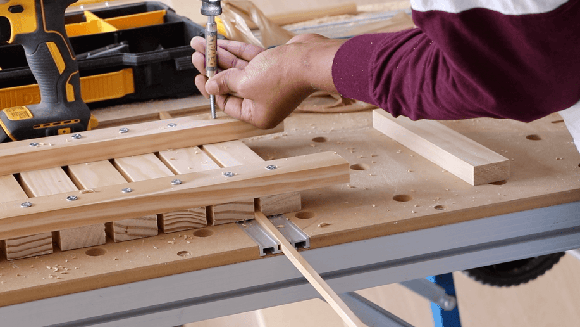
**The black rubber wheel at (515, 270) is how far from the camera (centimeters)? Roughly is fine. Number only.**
136

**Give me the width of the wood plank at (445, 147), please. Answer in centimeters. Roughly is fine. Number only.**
4

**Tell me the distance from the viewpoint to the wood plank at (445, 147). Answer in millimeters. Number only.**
1069

